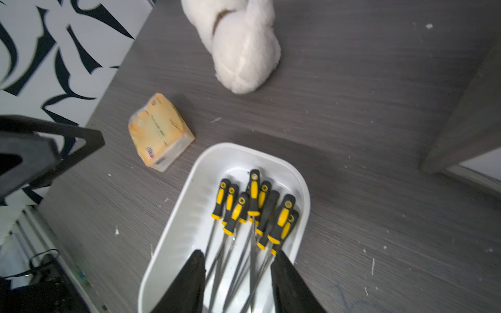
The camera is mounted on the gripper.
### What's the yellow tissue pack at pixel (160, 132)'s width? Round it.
4 in.

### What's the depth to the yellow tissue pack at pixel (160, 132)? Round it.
13 in.

